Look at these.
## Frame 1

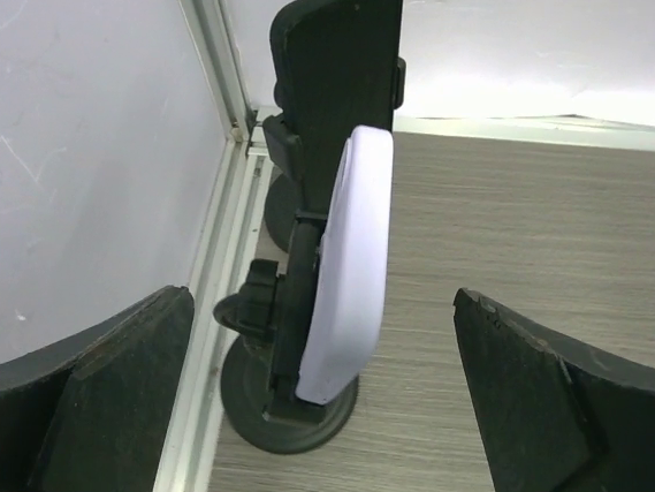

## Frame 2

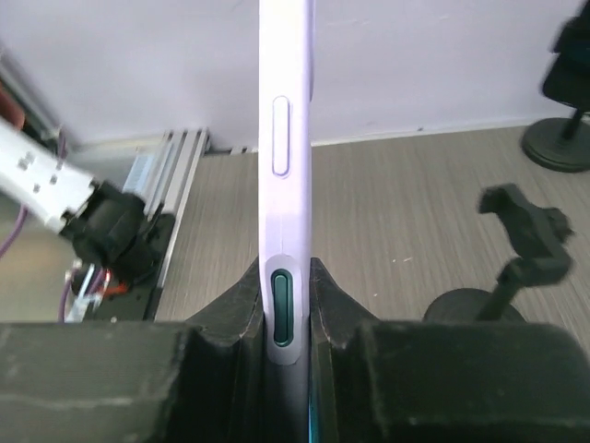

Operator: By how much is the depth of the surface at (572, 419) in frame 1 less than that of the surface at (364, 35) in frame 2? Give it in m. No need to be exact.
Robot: 0.48 m
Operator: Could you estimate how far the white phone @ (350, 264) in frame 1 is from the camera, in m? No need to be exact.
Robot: 0.12 m
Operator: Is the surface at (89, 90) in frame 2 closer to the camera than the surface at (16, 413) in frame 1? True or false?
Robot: False
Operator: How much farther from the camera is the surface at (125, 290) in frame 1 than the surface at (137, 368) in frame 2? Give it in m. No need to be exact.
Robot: 0.31 m
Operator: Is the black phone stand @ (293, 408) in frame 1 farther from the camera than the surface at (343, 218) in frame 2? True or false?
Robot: False
